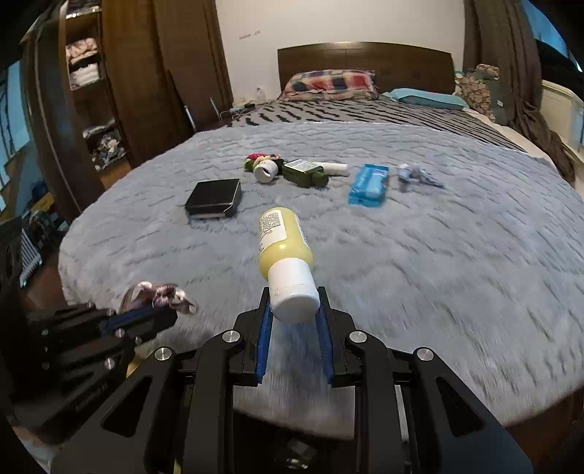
The side of the image the blue pillow at (408, 96) must move toward to reach the yellow bottle at (287, 259) is the left.
Looking at the image, the blue pillow at (408, 96) is positioned relative to the yellow bottle at (287, 259) in this vertical direction: up.
the depth move for the blue pillow at (408, 96) to reach the yellow bottle at (287, 259), relative to the camera, is closer
